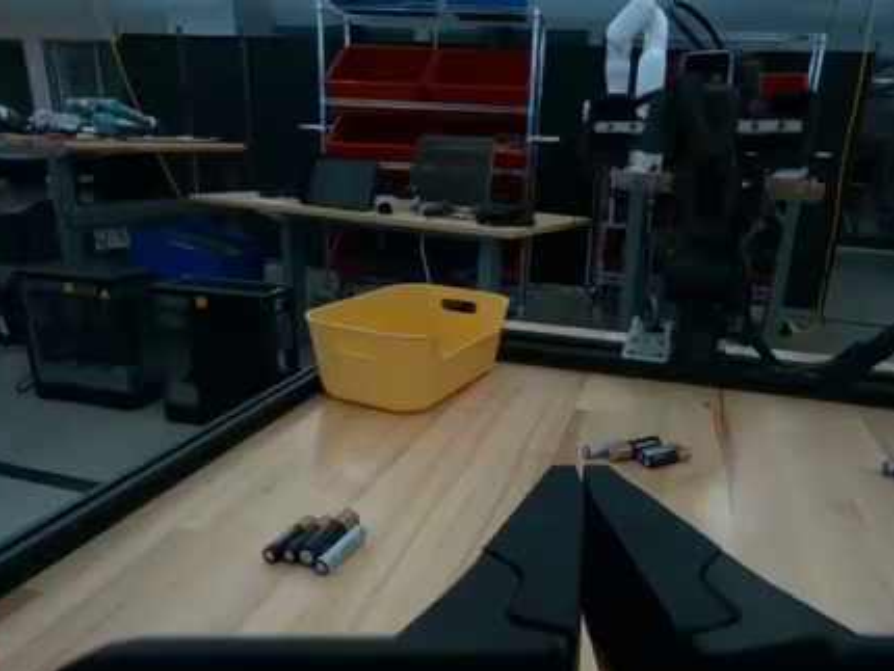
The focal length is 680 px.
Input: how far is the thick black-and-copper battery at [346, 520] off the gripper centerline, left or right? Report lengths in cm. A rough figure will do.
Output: Left: 12 cm.
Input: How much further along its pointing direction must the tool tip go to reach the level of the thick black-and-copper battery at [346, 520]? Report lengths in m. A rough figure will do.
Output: ~0.27 m.
